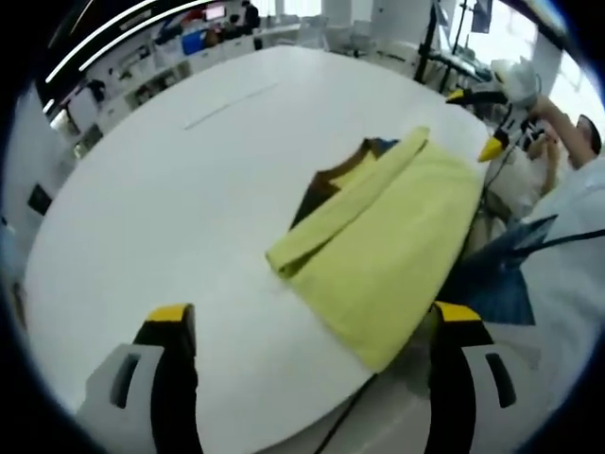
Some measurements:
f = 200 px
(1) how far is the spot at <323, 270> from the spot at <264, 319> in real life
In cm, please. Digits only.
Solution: 8.2
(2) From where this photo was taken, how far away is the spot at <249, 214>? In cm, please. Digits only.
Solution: 25.3
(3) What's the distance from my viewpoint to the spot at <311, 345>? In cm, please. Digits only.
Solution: 17.4
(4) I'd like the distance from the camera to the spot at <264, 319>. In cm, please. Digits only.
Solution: 18.8
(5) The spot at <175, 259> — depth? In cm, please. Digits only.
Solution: 22.0
